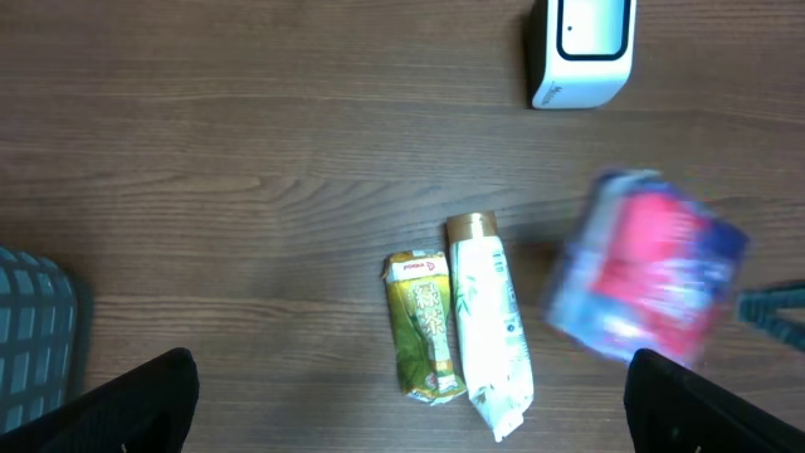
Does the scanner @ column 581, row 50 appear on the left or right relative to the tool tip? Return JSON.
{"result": "right"}
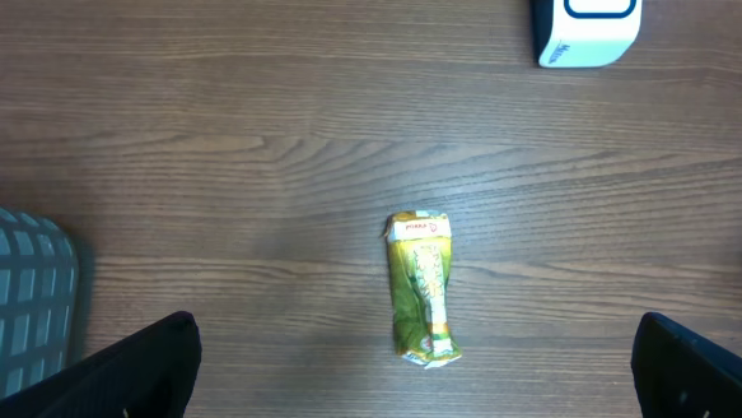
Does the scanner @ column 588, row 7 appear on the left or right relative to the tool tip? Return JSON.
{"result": "right"}
